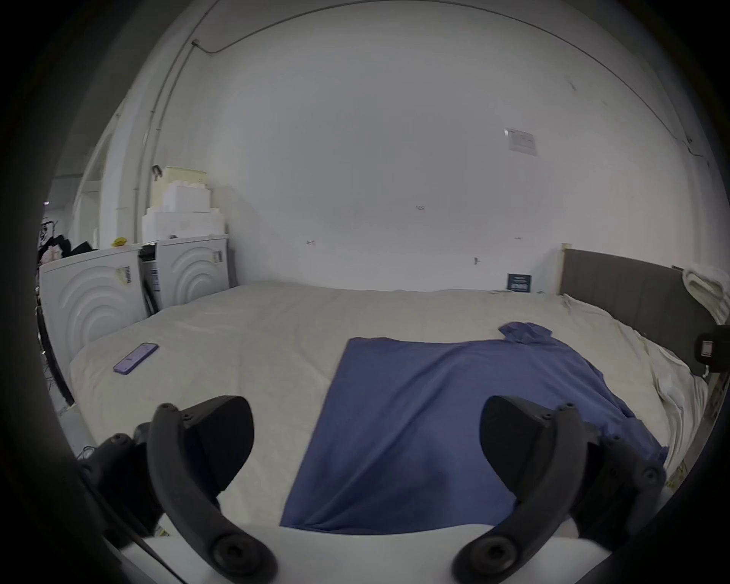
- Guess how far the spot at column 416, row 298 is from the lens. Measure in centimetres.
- 98.7 centimetres
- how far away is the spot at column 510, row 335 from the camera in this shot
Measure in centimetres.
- 52.2 centimetres
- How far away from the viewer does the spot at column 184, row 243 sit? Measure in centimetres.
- 87.8 centimetres
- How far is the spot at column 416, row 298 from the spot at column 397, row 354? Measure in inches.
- 21.0 inches
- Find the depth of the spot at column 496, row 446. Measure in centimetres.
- 6.1 centimetres
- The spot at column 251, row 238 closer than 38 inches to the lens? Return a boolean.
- False
